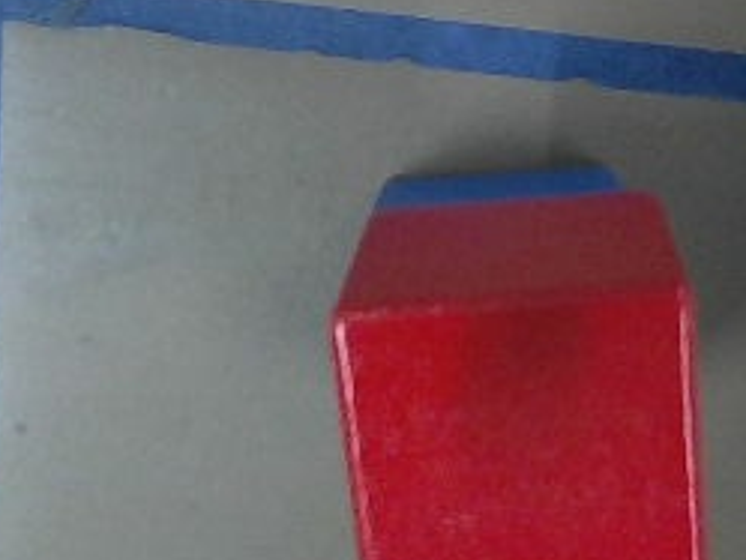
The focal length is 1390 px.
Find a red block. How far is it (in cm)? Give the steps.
Position in the image: (519, 441)
Edges: (338, 400), (697, 384)
Apparent size = sqrt((697 - 338)^2 + (400 - 384)^2) = 359 px
Actual size ≈ 4.9 cm
Distance from the camera = focal length * actual size / apparent size = 1390 * 4.9 / 359 = 19.0 cm
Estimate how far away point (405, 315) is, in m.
0.190
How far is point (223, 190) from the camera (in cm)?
28.7
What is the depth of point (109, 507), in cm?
30.7
